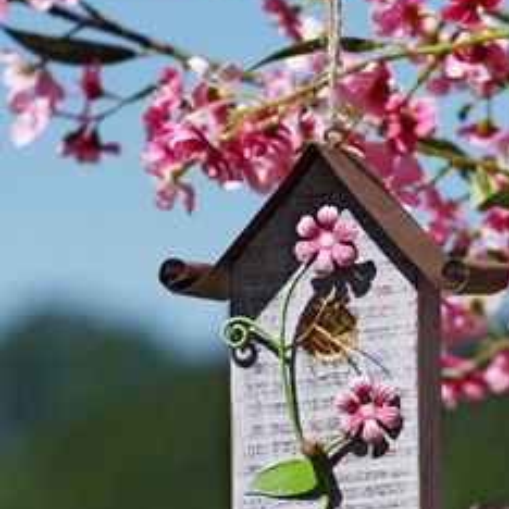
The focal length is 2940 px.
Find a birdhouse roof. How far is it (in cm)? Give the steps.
Position in the image: (373, 205)
Edges: (164, 262), (507, 266)
Size in pixels = √((507 - 164)² + (266 - 262)²) = 343 px
Physical size ≈ 13.1 cm
Depth = focal length × physical size / size in pixels = 2940 × 13.1 / 343 = 112.3 cm
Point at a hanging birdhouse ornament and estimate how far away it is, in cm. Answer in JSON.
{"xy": [336, 377], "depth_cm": 112.6}
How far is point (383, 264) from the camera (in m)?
1.120
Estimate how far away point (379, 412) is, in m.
1.108
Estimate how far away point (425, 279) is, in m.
1.117
